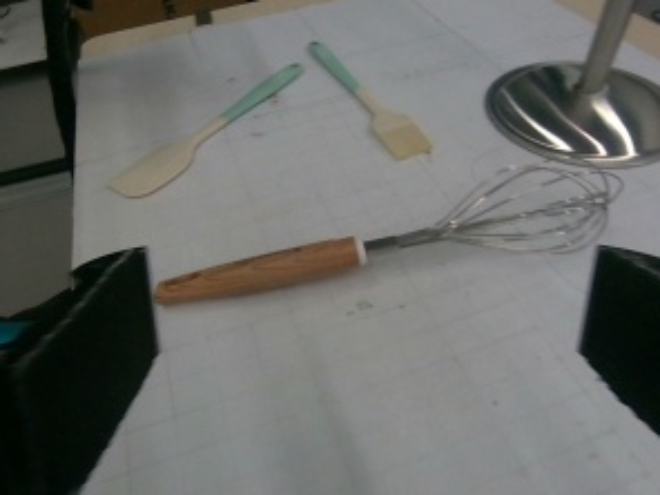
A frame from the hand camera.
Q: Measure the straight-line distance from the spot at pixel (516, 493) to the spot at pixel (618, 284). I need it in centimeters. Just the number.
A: 15.8
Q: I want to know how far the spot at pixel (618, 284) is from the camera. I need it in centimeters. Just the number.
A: 8.3
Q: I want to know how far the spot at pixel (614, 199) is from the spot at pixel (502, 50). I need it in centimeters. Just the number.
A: 21.1
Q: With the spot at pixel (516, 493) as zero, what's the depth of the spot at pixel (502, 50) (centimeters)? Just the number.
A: 25.7
